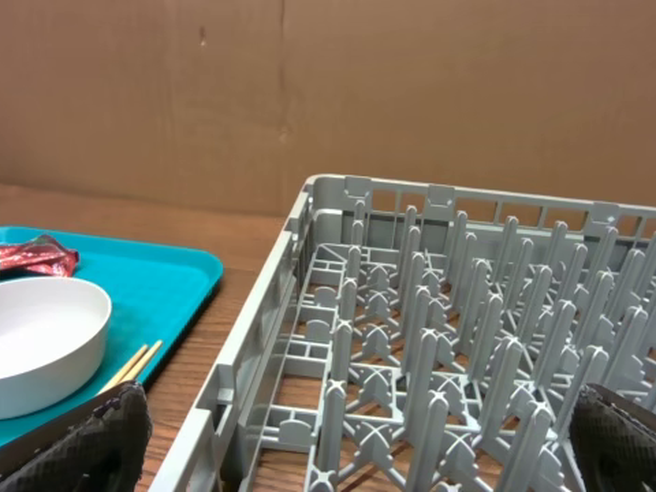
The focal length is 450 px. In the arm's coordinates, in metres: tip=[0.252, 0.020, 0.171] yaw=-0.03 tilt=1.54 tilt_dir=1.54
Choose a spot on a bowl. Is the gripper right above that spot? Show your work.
Bowl: pixel (17, 335)
Spot straight below the gripper: below the image
Gap right in the image ~ -0.257 m
Gap up in the image ~ 0.205 m
Image right, in the arm's axes = (cos(yaw), sin(yaw)) = (cos(-0.03), sin(-0.03)) = (1.000, -0.030)
Image up, in the arm's axes = (-sin(yaw), cos(yaw)) = (0.030, 1.000)
Move = gap right * image right + gap up * image up = -0.257 * (1.000, -0.030) + 0.205 * (0.030, 1.000) = (-0.251, 0.213) m
Target = tip + move = (0.252, 0.020) + (-0.251, 0.213) = (0.001, 0.233) m
Length of the move = sqrt((-0.251)**2 + 0.213**2) = 0.329 m
Lined up (within 0.02 m)? 0.329 >= 0.02, so no
